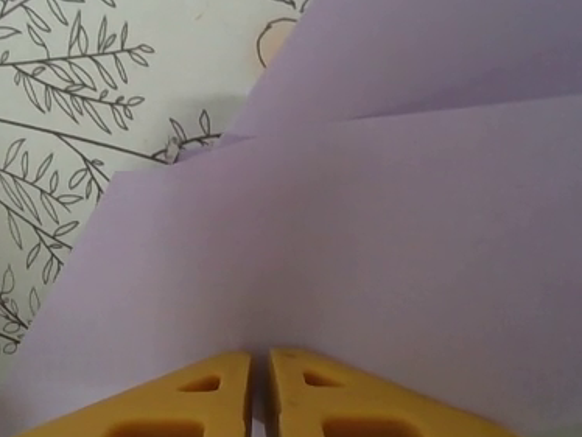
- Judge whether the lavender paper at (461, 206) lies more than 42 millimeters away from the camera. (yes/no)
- yes
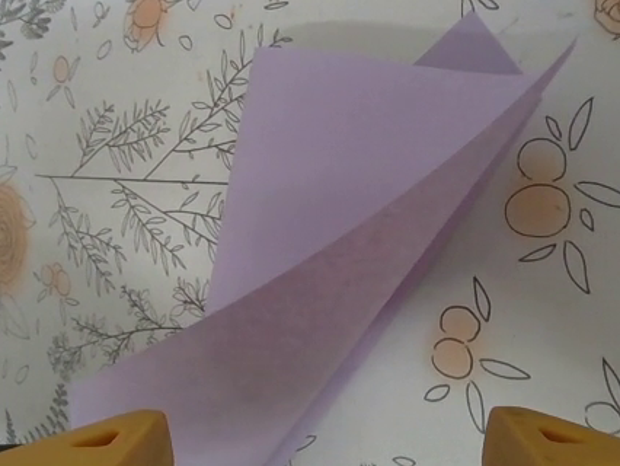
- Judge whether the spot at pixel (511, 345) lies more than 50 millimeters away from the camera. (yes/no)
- yes
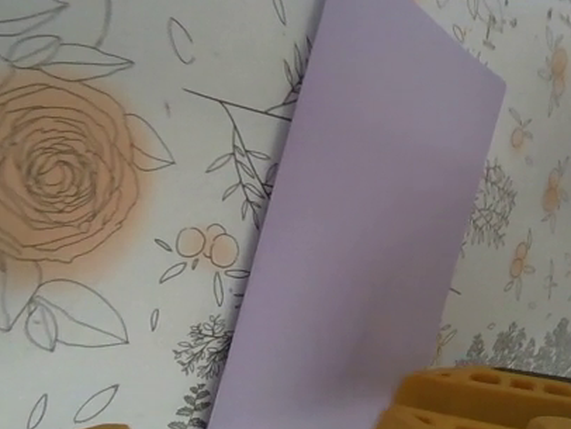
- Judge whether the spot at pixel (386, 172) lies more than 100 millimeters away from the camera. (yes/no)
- yes
